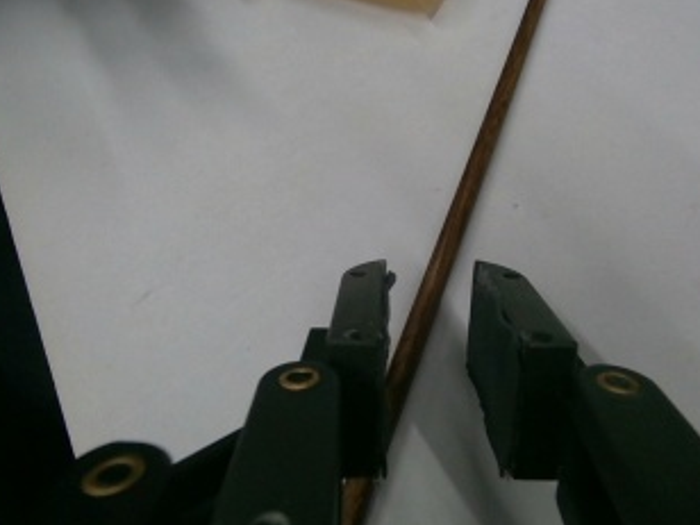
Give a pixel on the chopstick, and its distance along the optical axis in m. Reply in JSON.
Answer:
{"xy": [453, 235], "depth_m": 0.132}

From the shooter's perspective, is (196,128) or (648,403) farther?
(196,128)

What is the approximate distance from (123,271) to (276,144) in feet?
0.199

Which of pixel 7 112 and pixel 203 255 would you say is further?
pixel 7 112

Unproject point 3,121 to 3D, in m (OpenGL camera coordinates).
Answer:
(-0.132, 0.054, -0.195)

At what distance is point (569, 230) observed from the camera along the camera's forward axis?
125 millimetres

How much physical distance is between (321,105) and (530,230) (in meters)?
0.079

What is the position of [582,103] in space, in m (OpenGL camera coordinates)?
(0.068, 0.047, -0.140)

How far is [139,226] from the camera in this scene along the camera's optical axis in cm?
15.8

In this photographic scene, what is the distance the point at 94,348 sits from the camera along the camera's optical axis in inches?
5.64

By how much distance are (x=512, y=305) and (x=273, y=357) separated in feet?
0.230

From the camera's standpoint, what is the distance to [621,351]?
11.0cm

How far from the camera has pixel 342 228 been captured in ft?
0.463

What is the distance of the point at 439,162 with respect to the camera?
5.62 inches

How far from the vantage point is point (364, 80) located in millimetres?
163

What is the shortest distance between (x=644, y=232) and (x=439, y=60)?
84 millimetres

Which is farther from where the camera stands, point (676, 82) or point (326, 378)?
point (676, 82)

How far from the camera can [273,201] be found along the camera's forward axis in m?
0.150
